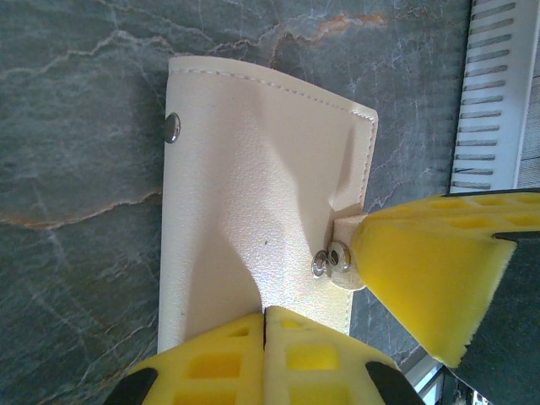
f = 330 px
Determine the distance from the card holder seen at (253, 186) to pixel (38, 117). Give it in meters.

0.05 m

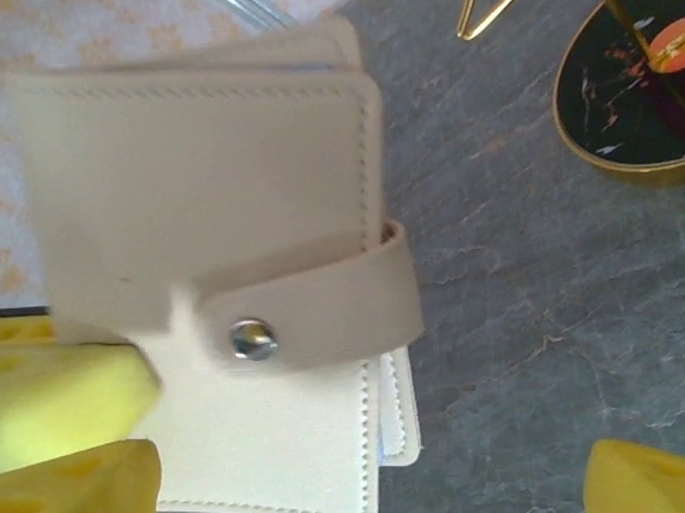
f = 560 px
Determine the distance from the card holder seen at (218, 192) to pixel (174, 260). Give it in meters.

0.02 m

